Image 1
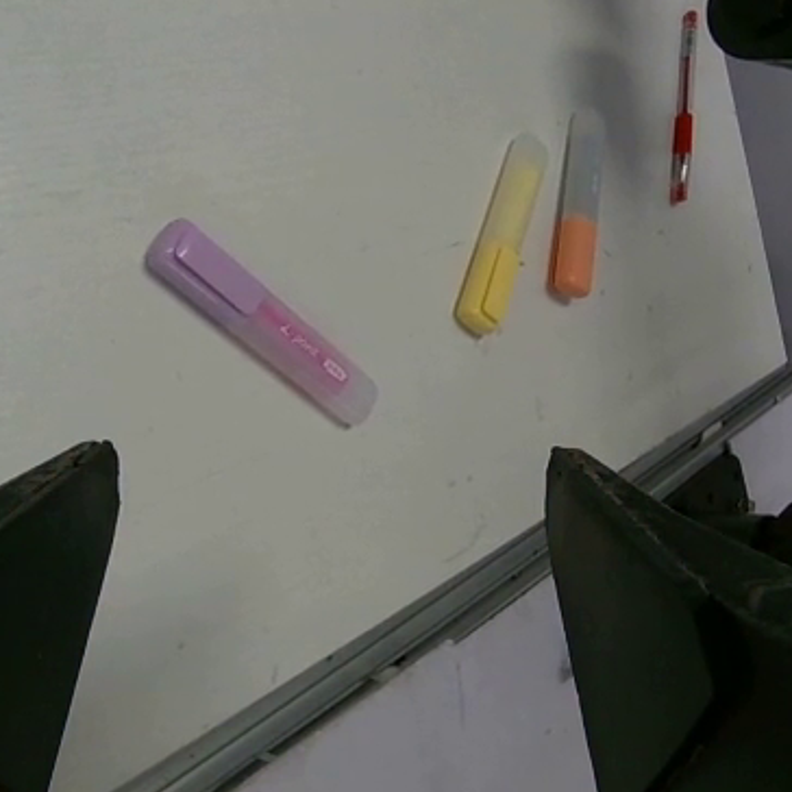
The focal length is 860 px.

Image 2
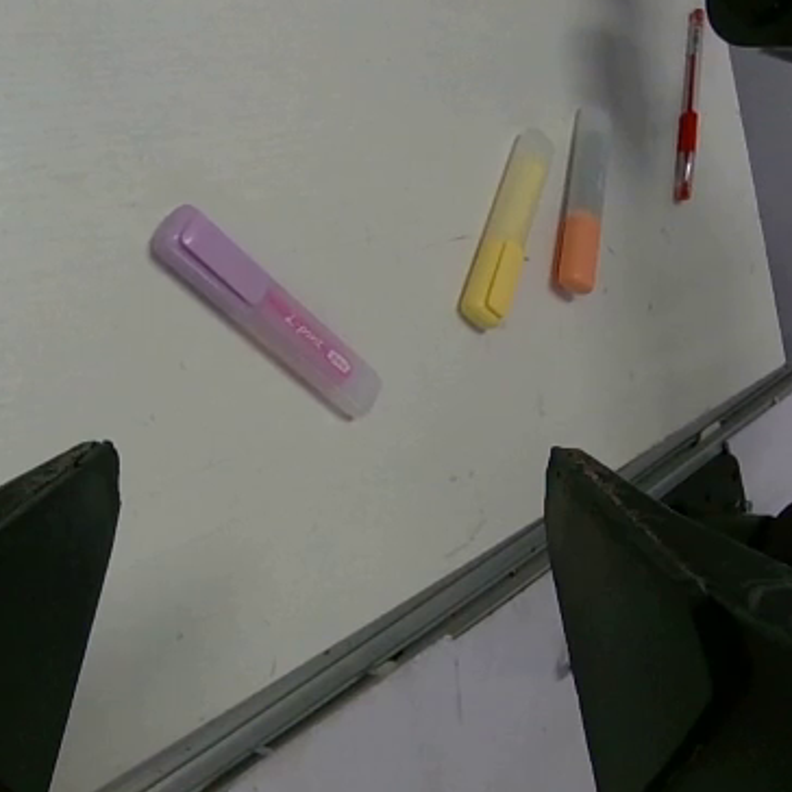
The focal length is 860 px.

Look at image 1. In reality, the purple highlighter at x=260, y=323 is 2cm wide.
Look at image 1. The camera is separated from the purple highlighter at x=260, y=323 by 34cm.
